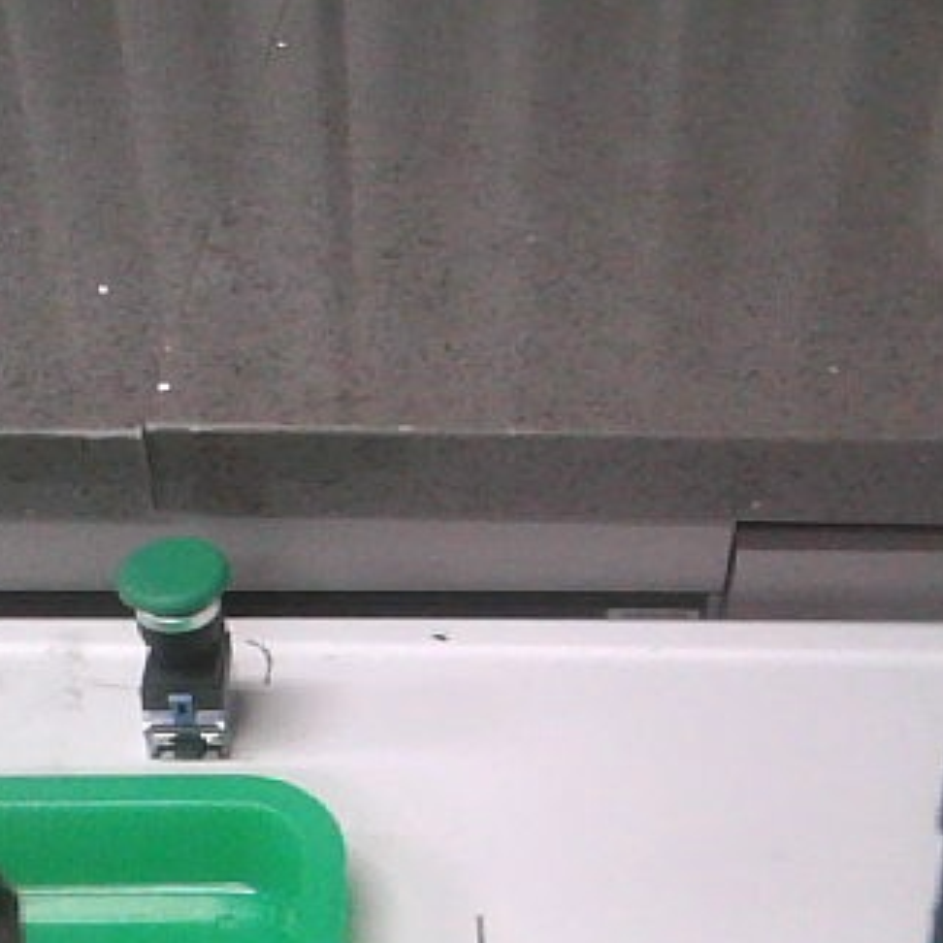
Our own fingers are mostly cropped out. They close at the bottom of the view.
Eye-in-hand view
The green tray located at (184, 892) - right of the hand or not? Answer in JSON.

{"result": false}

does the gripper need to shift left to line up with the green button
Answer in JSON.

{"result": true}

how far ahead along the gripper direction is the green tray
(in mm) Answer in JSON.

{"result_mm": 300}

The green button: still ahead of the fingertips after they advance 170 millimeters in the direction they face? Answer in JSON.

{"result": true}

